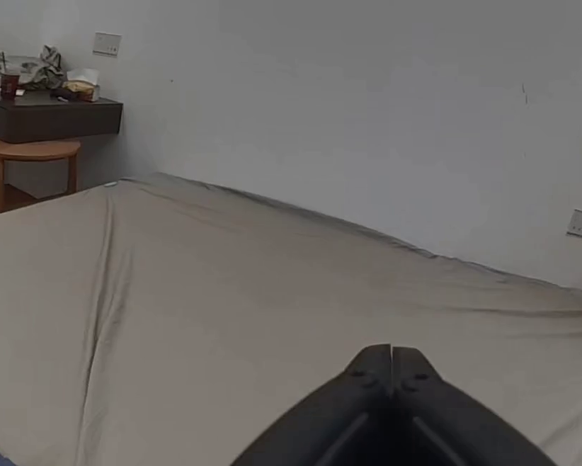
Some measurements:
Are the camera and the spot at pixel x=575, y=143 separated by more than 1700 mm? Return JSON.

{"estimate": false}

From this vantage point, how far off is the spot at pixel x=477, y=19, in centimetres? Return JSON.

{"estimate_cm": 115.6}

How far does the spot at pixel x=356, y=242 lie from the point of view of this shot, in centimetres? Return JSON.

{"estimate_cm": 138.9}

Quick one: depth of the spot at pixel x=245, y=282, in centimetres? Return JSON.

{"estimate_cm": 99.4}

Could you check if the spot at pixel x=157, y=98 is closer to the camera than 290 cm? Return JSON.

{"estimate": true}

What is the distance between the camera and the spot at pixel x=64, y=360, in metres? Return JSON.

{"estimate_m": 0.610}

